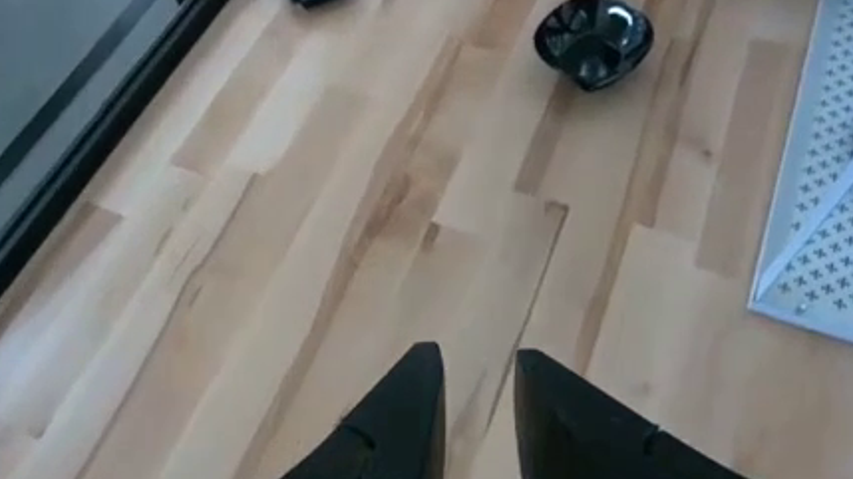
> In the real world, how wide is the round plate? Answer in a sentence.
It's about 0.079 metres across.
